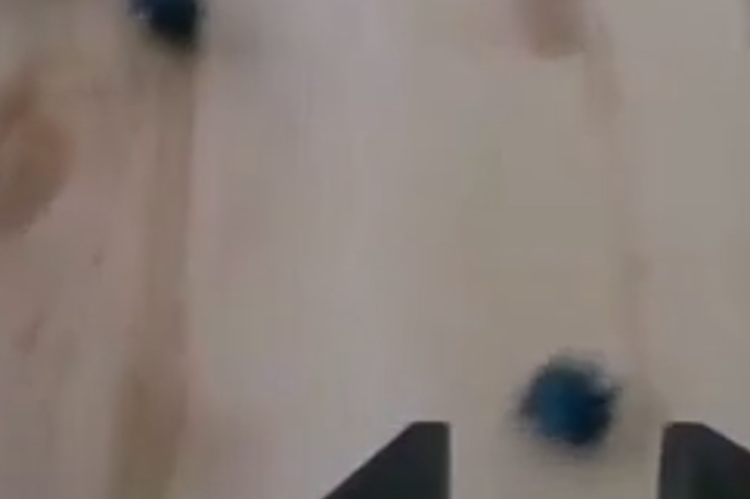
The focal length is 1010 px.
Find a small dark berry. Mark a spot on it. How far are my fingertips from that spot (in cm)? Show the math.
Where the fingertips would meet: at (575, 476), depth ≈ 11.0 cm
Small dark berry: at (568, 410), depth ≈ 16.8 cm
Ahead = object depth − fingertip depth = 16.8 − 11.0 = 5.8 cm
Right of the fingertips ≈ 0.4 cm
Down from the fingertips ≈ -0.1 cm
Straight-line distance = √(ahead² + right² + down²) = √(5.8² + 0.4² + (-0.1)²) = 5.8 cm
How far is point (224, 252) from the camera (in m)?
0.18
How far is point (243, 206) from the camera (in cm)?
18.8
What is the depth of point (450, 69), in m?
0.21
